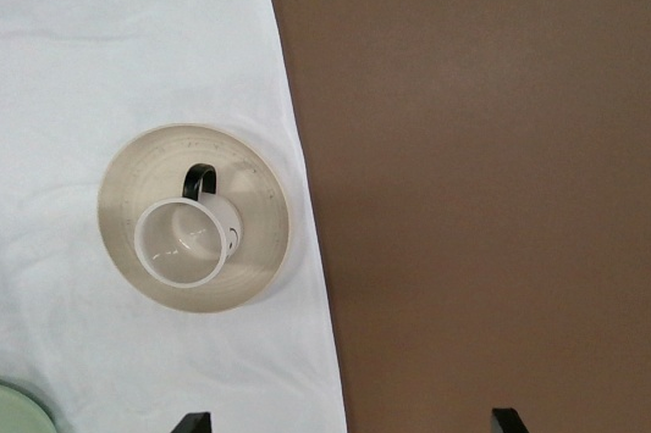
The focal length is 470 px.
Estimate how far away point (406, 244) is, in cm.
59.1
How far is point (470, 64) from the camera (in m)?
0.541
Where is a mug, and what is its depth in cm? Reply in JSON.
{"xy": [181, 242], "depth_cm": 57.9}
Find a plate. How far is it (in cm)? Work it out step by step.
Position in the image: (255, 190)
Edges: (98, 218), (287, 218)
Span in pixels = 287 - 98 = 189 px
Physical span ≈ 22.4 cm
Depth = focal length * physical span / span in pixels = 470 * 22.4 / 189 = 55.7 cm
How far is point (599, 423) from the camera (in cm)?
65.3
